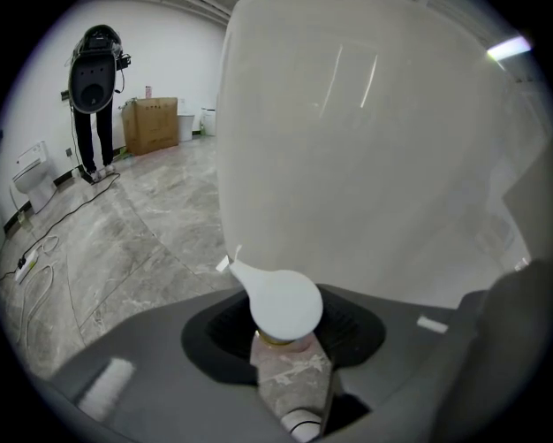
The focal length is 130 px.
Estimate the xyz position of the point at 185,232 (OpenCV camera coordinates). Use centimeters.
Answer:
(-32.0, 3.7, 42.1)

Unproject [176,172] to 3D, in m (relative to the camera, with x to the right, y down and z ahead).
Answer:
(-0.689, -0.333, 0.765)

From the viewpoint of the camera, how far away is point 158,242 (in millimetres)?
361

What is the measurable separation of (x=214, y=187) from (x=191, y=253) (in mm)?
426

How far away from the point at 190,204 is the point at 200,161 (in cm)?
67.9

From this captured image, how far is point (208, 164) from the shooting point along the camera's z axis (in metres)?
0.937

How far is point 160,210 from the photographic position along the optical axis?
470 mm

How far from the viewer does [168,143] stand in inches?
50.44

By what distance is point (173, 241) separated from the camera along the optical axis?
37.9 centimetres

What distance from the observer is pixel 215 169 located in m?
0.879

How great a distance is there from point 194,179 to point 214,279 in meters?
0.667

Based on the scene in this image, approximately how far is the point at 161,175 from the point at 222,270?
84.6 cm

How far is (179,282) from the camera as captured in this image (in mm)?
292

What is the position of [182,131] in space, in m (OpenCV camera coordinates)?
(-1.401, -1.331, 1.516)

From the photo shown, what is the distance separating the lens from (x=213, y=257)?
372mm

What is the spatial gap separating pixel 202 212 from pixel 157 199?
0.282 m

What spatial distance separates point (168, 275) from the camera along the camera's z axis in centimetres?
29.6
